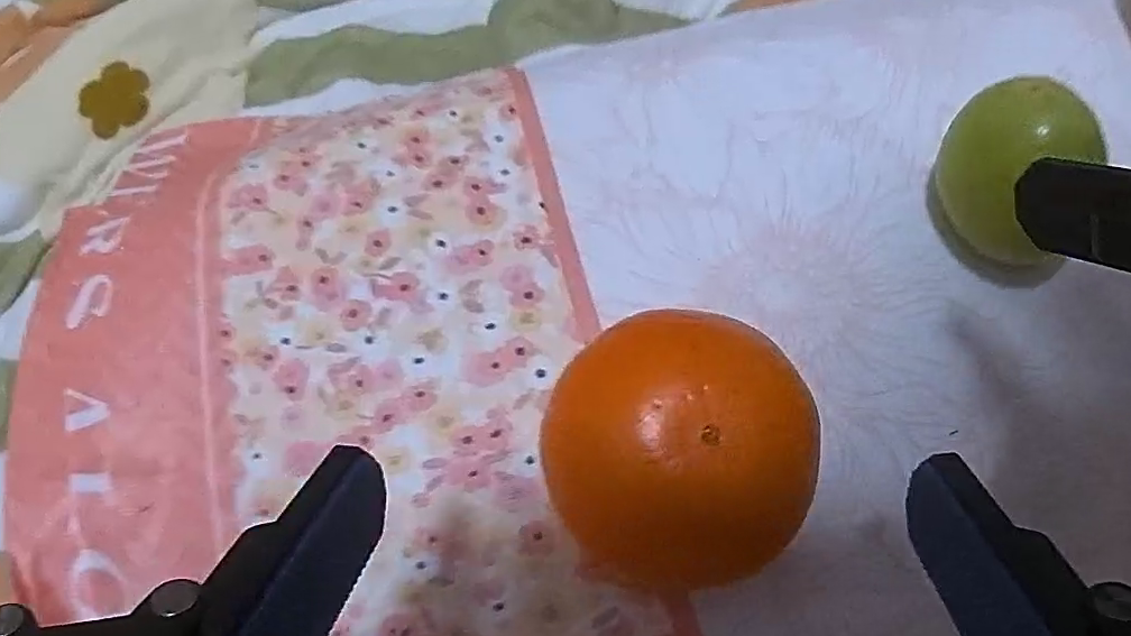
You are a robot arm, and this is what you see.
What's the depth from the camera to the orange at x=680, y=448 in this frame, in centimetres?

12.0cm

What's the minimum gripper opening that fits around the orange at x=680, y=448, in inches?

2.2in

